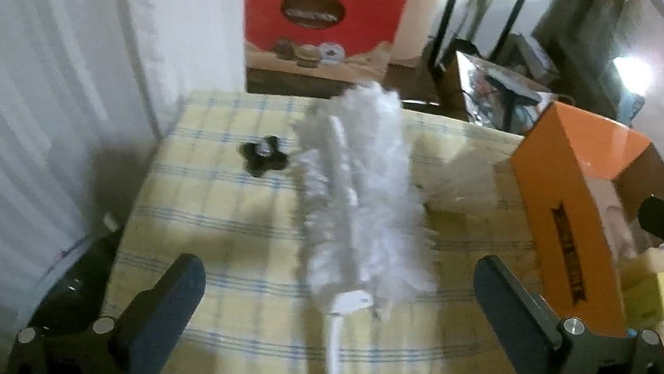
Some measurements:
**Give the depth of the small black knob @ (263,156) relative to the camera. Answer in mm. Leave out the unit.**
277

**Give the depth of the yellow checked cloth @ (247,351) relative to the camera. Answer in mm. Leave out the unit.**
188

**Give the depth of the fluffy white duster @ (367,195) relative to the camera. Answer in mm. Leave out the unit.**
217

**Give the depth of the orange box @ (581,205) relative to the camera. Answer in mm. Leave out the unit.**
213

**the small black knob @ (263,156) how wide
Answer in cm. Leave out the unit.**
3.4

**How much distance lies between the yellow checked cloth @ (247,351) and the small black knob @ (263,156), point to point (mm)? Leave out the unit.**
163

